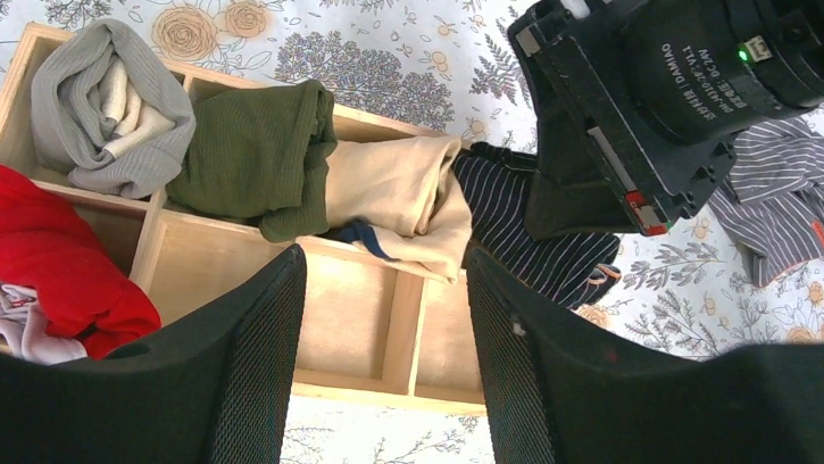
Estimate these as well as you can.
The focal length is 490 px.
If a hand at the photo's centre reaches for the grey striped underwear near column 792, row 201, does it go left or right?
A) right B) left
Answer: A) right
If the grey striped underwear near column 792, row 201 slid sideways at a constant speed, which way, right or left, would get it out of the photo later?
A) right B) left
Answer: B) left
